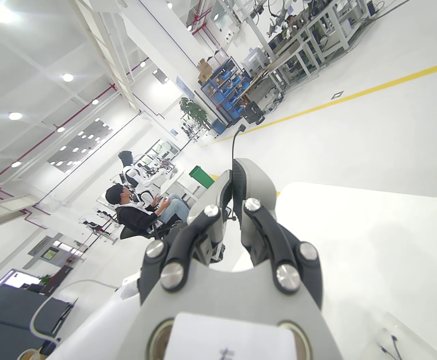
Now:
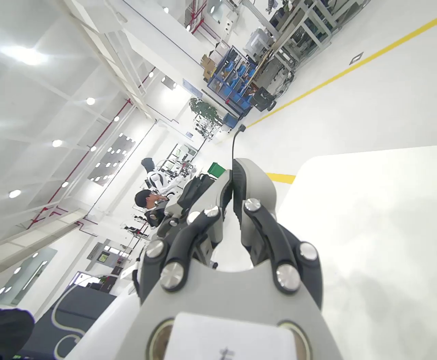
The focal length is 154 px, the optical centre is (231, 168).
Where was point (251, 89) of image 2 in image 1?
[243, 101]
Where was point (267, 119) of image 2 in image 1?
[254, 132]
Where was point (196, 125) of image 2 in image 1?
[183, 124]
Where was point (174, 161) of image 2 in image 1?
[154, 157]
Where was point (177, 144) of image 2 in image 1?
[159, 140]
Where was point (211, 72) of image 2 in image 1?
[207, 76]
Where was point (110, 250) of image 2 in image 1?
[60, 246]
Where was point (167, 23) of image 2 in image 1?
[169, 18]
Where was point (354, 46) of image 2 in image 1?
[337, 84]
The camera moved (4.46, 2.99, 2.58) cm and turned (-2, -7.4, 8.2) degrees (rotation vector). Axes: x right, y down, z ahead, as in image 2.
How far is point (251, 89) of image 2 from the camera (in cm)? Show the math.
Match in image 1: (243, 101)
Lens distortion: small
Without the rotation = (243, 101) rotated by (2, 7.4, -8.2) degrees = (253, 91)
Disparity in x = 253 − 251 = 2 px, too small to triangulate
Depth by eye ≈ 407.3 cm
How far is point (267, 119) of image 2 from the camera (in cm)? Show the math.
Match in image 1: (254, 132)
Lens distortion: small
Without the rotation = (254, 132) rotated by (2, 7.4, -8.2) degrees = (269, 121)
Disparity in x = 269 − 267 = 2 px, too small to triangulate
Depth by eye ≈ 321.9 cm
